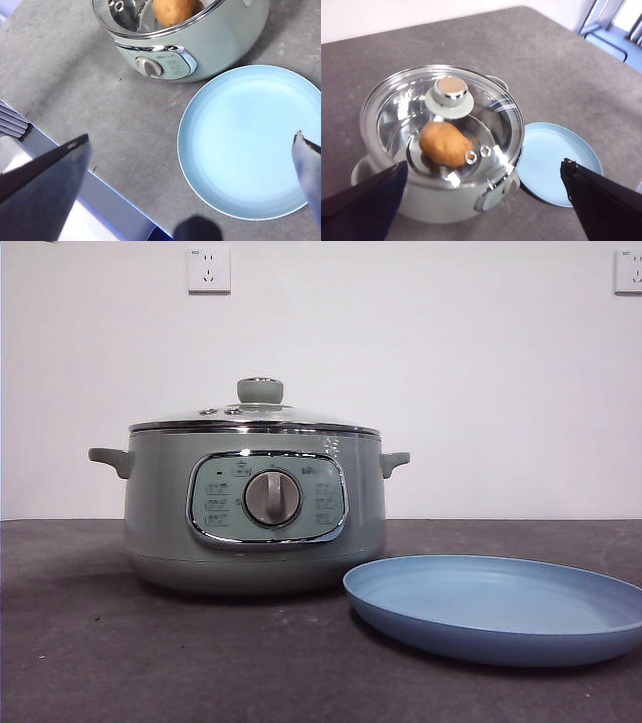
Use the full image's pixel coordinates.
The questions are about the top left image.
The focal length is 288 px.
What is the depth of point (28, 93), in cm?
59.7
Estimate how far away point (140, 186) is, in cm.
41.3
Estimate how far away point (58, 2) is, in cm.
71.3
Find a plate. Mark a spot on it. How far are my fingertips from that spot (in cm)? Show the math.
Where the fingertips would meet: at (192, 142), depth: about 13.4 cm
Plate: at (259, 138), depth: about 37.7 cm
Ahead = object depth - fingertip depth = 37.7 - 13.4 = 24.3 cm
Right of the fingertips: about 8.6 cm
Down from the fingertips: about 4.3 cm
Straight-line distance = sqrt(ahead^2 + right^2 + down^2) = sqrt(24.3^2 + 8.6^2 + 4.3^2) = 26.1 cm
